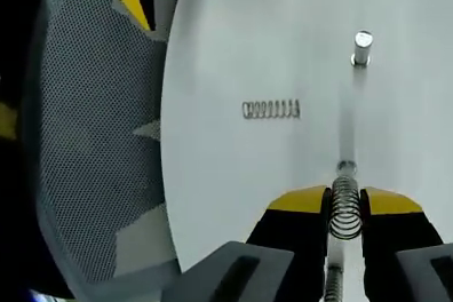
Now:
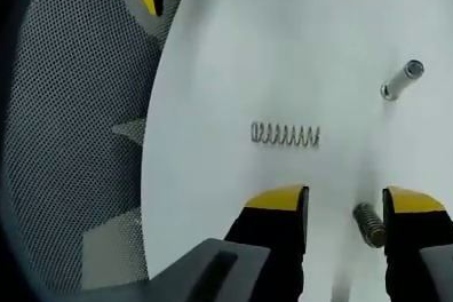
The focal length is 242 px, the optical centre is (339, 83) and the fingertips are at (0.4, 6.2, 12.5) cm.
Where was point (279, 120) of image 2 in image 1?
[265, 98]
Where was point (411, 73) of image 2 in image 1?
[360, 43]
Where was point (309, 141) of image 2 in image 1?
[291, 113]
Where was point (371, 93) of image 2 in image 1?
[342, 63]
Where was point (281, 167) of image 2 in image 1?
[271, 139]
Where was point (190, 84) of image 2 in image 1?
[192, 79]
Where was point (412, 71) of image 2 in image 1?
[361, 41]
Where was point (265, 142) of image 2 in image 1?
[255, 118]
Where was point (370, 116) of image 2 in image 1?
[342, 84]
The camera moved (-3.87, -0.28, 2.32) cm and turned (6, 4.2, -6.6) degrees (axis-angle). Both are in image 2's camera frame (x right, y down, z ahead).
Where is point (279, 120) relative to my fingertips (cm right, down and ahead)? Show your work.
Same point in image 1: (265, 98)
Lens distortion: small
Corrected for the turn = (265, 98) rotated by (-6, -4.2, 6.6) degrees = (241, 114)
Disparity in x = 241 - 279 = -38 px
Pixels from centre = 241 - 339 = -98 px
Depth = (focal length * move right - pixels from centre * move ahead) / disparity = (242 * (-3.87) - (-98) * 2.32) / (-38) = (-936.54 - (-227.36)) / (-38) = -709.18 / (-38) = 18.7 cm
Right of the camera: about -4.8 cm
Down from the camera: about 3.0 cm
Offset = (right, down, depth) - fingertips = (-4.8, 3.0, 18.7) - (0.4, 6.2, 12.5) = (-5.2, -3.2, 6.2) cm
Between the fingers? no
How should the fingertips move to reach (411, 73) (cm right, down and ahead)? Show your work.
Same point in image 1: (360, 43)
Lens distortion: small
Corrected for the turn = (360, 43) rotated by (-6, -4.2, 6.6) degrees = (345, 70)
Disparity in x = 345 - 411 = -66 px
Pixels from centre = 345 - 339 = 6 px
Depth = (focal length * move right - pixels from centre * move ahead) / disparity = (242 * (-3.87) - 6 * 2.32) / (-66) = (-936.54 - 13.92) / (-66) = -950.46 / (-66) = 14.4 cm
Right of the camera = (x - centre x) * depth / focal length = (411 - 339) * 14.4 / 242 = 4.3 cm
Down from the camera = (y - centre y) * depth / focal length = (73 - 83) * 14.4 / 242 = -0.6 cm
Offset = (right, down, depth) - fingertips = (4.3, -0.6, 14.4) - (0.4, 6.2, 12.5) = (3.9, -6.8, 1.9) cm
Between the fingers? no
